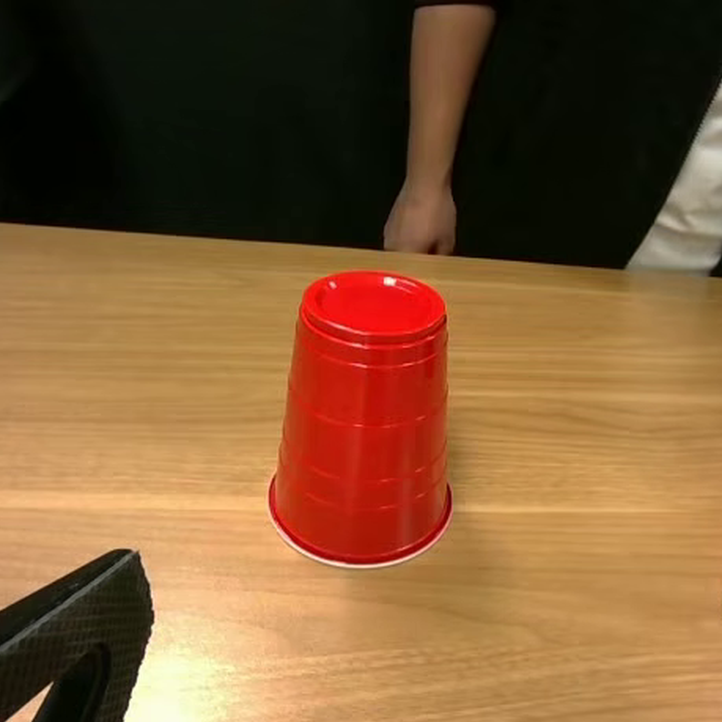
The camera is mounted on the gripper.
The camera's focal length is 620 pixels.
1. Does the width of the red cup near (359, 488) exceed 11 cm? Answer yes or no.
No
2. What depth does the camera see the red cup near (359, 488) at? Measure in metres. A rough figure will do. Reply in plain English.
From where the picture was taken, the red cup near (359, 488) is about 0.26 m away.
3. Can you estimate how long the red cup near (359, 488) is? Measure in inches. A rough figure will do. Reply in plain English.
Measured along its longest side, the red cup near (359, 488) is about 5 in.
